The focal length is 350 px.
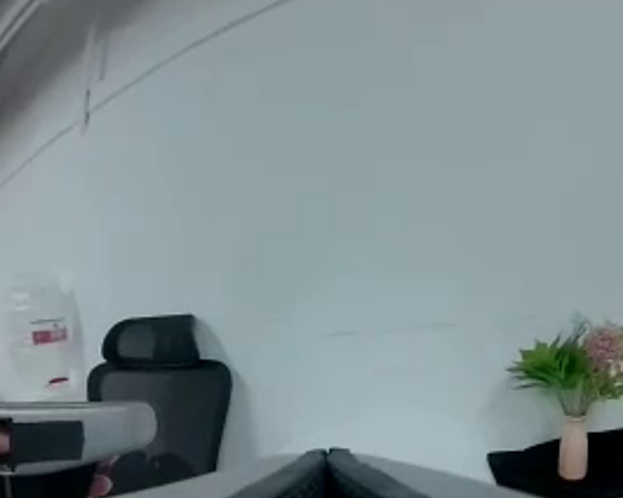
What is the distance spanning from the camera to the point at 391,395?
2.592 ft

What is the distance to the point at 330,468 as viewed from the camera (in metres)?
0.10

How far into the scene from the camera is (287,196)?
3.197 feet

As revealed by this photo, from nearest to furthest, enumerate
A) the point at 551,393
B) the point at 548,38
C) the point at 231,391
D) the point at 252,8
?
1. the point at 551,393
2. the point at 548,38
3. the point at 231,391
4. the point at 252,8

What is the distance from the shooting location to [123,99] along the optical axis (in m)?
1.40

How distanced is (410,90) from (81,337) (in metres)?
1.57

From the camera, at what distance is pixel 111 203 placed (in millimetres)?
1345

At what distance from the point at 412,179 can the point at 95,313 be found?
1.32m

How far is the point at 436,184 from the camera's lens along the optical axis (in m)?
0.80

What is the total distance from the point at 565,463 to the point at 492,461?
15.5 cm

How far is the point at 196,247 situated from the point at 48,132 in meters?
1.44

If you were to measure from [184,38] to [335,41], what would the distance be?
0.67 m

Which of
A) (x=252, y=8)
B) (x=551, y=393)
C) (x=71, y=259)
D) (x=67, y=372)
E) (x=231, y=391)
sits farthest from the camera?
(x=71, y=259)

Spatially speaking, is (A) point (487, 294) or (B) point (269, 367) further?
(B) point (269, 367)

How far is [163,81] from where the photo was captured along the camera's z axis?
4.214ft

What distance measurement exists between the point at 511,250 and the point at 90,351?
1.57 m

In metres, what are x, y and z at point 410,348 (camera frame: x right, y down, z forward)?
(0.229, 0.232, 0.785)

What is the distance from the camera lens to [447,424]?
0.72 metres

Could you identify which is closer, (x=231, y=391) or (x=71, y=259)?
(x=231, y=391)

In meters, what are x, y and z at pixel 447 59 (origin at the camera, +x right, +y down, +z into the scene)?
(0.339, -0.487, 0.815)

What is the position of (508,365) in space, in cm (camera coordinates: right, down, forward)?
(43.0, 25.1, 68.2)

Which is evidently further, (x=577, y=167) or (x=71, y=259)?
(x=71, y=259)

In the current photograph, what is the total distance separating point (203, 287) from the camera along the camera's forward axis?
107.7cm
